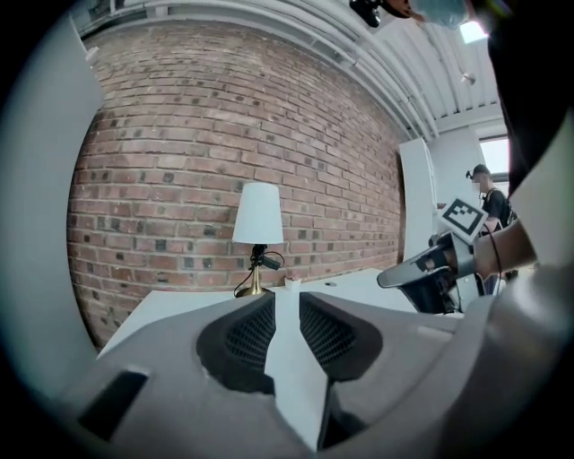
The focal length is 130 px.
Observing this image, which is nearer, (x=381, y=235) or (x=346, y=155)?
(x=346, y=155)

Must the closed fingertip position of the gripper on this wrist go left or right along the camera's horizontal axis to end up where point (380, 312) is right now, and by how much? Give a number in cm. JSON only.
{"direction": "right", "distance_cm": 4.6}

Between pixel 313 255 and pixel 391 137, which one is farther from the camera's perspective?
pixel 391 137

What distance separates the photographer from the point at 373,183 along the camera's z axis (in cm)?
88.2

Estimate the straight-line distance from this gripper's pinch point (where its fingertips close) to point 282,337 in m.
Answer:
0.277

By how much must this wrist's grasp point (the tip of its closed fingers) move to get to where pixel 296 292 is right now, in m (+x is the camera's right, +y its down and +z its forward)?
(0.030, 0.210, 0.404)

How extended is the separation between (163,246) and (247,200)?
1.135 feet

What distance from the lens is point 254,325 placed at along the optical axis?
0.256ft

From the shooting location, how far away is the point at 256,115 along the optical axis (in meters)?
0.498

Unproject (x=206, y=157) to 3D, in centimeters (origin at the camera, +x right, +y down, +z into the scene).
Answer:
(-29.8, -26.2, 42.7)

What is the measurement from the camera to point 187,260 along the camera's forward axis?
412 mm

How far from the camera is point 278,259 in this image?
563 mm

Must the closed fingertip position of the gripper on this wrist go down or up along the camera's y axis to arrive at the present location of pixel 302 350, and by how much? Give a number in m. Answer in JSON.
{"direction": "down", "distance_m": 0.223}

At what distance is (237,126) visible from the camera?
46.8 centimetres

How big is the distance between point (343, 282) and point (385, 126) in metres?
1.617

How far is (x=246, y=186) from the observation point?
383 millimetres

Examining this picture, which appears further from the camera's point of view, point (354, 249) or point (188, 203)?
point (354, 249)

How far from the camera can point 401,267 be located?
0.158 meters

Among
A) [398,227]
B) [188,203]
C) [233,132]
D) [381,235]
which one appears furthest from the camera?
[398,227]

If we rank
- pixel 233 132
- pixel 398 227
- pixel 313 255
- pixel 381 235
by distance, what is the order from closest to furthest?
pixel 233 132, pixel 313 255, pixel 381 235, pixel 398 227

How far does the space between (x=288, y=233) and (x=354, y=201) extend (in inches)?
19.40

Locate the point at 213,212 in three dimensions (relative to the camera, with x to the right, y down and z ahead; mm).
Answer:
(-263, -56, 451)

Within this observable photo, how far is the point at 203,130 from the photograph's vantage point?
0.410 meters

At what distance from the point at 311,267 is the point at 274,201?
0.399 meters

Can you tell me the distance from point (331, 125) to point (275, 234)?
78.4cm

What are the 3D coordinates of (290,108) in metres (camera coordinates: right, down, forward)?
(0.016, -0.617, 0.570)

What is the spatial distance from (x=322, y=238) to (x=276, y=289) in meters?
0.328
